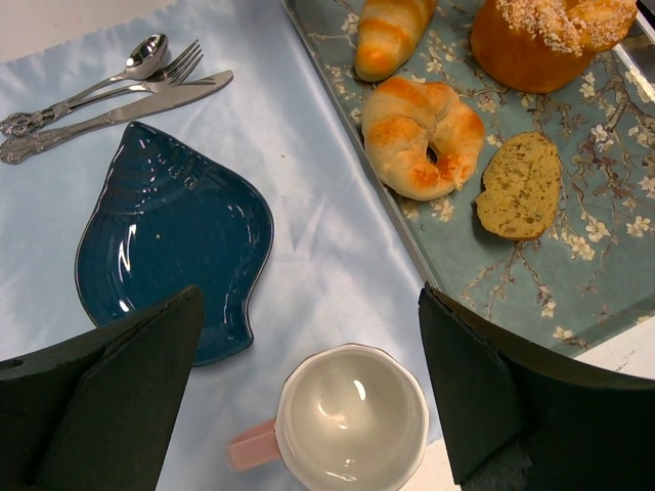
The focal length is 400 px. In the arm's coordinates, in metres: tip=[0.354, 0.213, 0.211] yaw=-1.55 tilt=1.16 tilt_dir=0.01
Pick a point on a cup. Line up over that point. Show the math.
Cup: at (352, 414)
Going straight down, the gripper lands at: (313, 334)
Offset right in the image ≈ 0.032 m
Offset up in the image ≈ -0.062 m
Image right, in the arm's axes = (cos(yaw), sin(yaw)) = (cos(-1.55), sin(-1.55)) = (0.021, -1.000)
Image up, in the arm's axes = (-sin(yaw), cos(yaw)) = (1.000, 0.021)
Move = offset right · image right + offset up · image up = 0.032 · (0.021, -1.000) + (-0.062) · (1.000, 0.021) = (-0.061, -0.033) m
Goal = tip + move = (0.354, 0.213) + (-0.061, -0.033) = (0.293, 0.180) m
Length of the move = √((-0.061)² + (-0.033)²) = 0.069 m
Lined up already (within 0.02 m)? 0.069 ≥ 0.02, so no
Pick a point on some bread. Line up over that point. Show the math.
Bread: at (542, 41)
Going straight down, the gripper lands at: (313, 334)
Offset right in the image ≈ 0.181 m
Offset up in the image ≈ 0.226 m
Image right, in the arm's axes = (cos(yaw), sin(yaw)) = (cos(-1.55), sin(-1.55)) = (0.021, -1.000)
Image up, in the arm's axes = (-sin(yaw), cos(yaw)) = (1.000, 0.021)
Move = offset right · image right + offset up · image up = 0.181 · (0.021, -1.000) + 0.226 · (1.000, 0.021) = (0.230, -0.176) m
Goal = tip + move = (0.354, 0.213) + (0.230, -0.176) = (0.584, 0.037) m
Length of the move = √(0.230² + (-0.176)²) = 0.290 m
Lined up already (within 0.02 m)? 0.290 ≥ 0.02, so no
